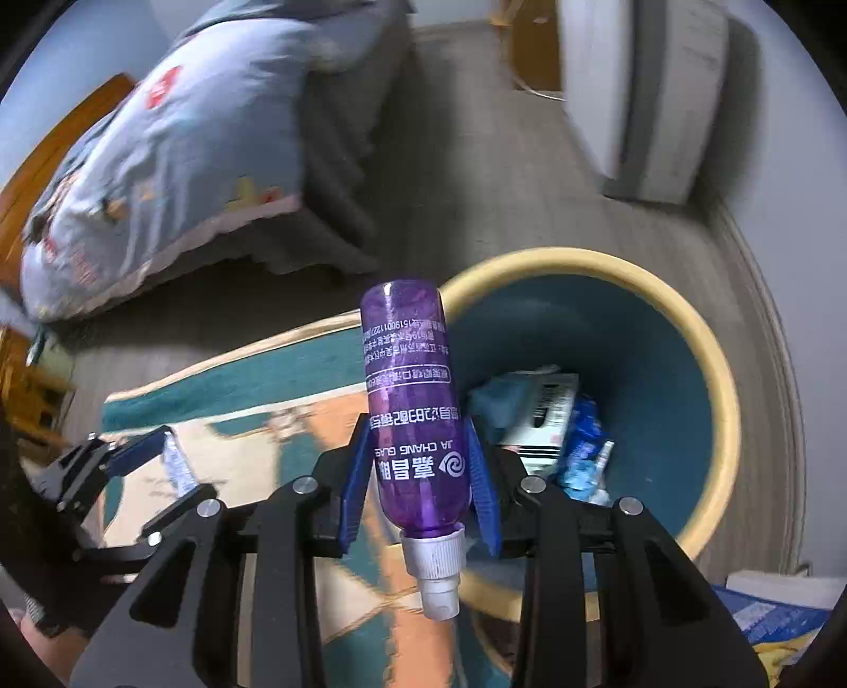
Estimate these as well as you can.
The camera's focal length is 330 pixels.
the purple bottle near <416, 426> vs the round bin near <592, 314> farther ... round bin
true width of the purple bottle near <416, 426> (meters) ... 0.030
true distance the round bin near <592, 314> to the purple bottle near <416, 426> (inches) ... 8.8
